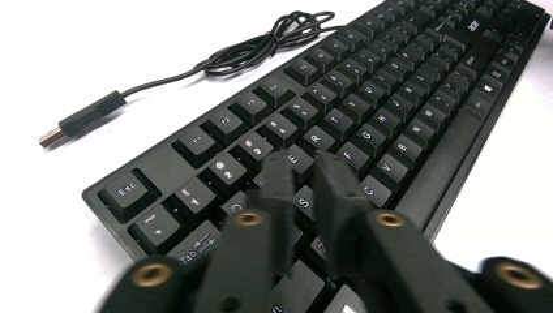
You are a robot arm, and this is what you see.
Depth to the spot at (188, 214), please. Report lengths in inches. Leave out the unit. 4.8
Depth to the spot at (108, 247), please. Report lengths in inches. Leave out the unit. 5.0
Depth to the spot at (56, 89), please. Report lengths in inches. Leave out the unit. 6.9
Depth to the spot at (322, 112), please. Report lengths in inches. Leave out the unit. 6.6
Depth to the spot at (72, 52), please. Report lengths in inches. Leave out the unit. 7.7
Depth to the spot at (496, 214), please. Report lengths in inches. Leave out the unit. 6.5
